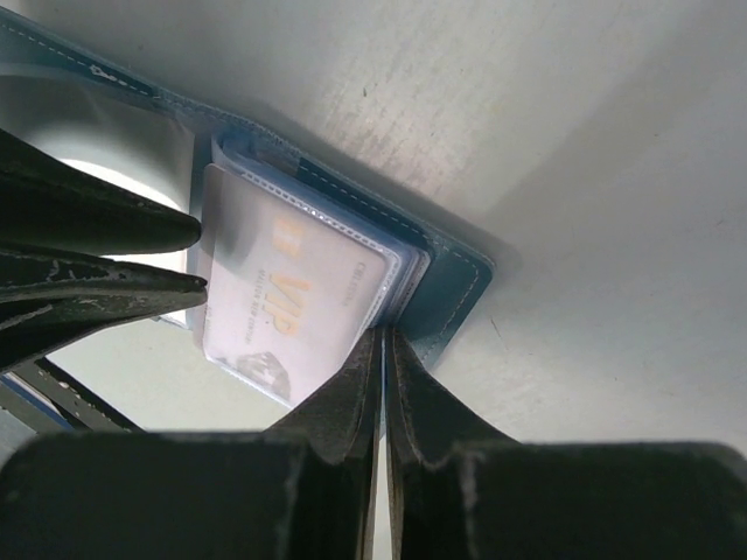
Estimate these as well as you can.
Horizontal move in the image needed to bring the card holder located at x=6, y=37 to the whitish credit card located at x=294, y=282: right.
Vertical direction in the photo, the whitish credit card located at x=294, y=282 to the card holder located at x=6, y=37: up.
